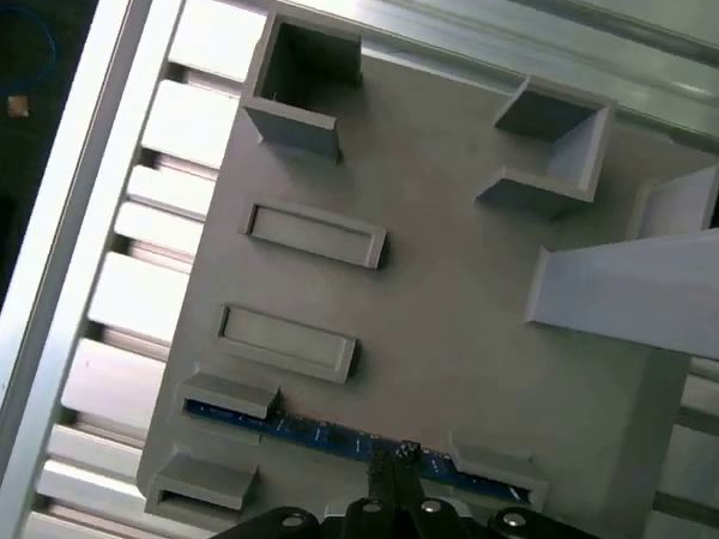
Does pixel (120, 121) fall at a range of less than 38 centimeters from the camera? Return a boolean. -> True
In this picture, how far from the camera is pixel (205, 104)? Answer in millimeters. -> Approx. 209 millimeters
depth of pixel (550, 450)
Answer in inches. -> Approx. 7.9 inches
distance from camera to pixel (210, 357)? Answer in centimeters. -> Approx. 20.0 centimeters
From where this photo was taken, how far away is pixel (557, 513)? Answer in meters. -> Approx. 0.201 meters
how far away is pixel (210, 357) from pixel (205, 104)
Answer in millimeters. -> Approx. 110 millimeters
